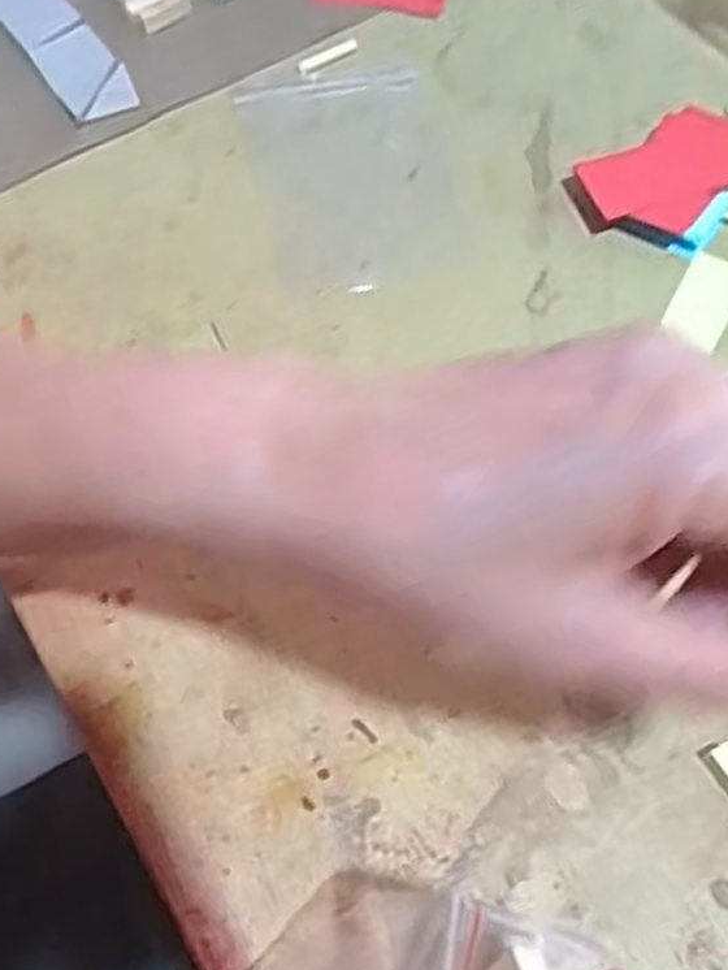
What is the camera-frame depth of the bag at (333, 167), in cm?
43.1
